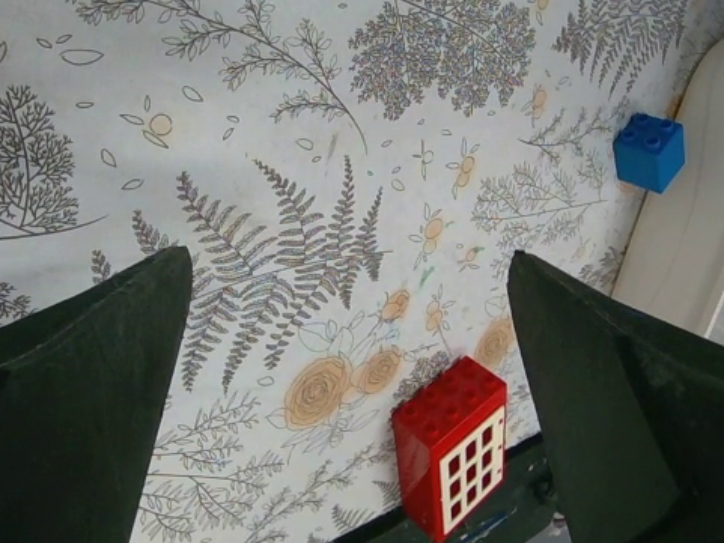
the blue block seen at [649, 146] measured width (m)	0.049
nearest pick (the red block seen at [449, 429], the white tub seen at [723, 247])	red block
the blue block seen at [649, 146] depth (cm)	37.6
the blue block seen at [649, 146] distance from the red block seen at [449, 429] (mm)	217
